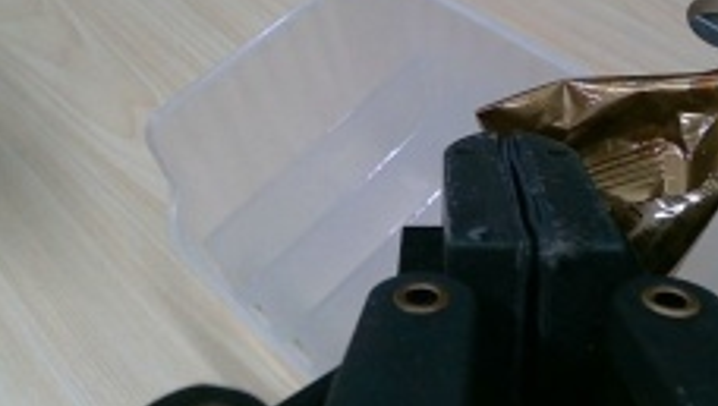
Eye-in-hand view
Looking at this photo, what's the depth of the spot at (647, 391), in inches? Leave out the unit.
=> 2.4
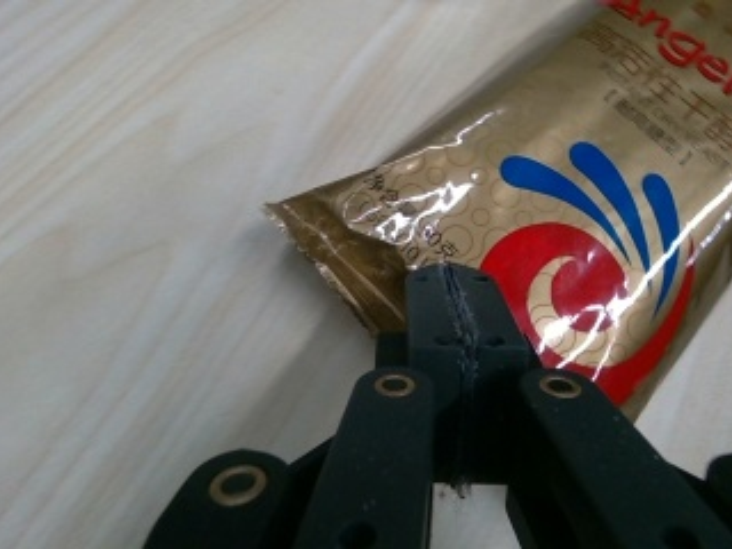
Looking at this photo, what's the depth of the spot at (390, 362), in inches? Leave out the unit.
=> 3.3
